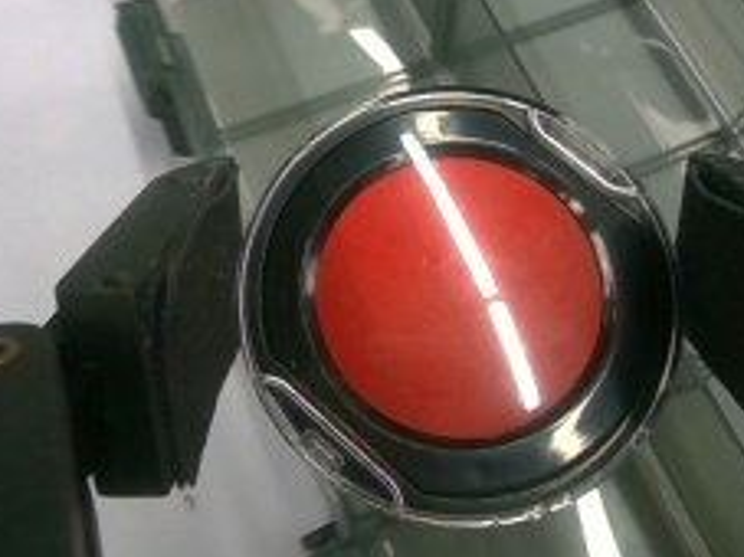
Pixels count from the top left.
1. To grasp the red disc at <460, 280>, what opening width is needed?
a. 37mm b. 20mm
a. 37mm
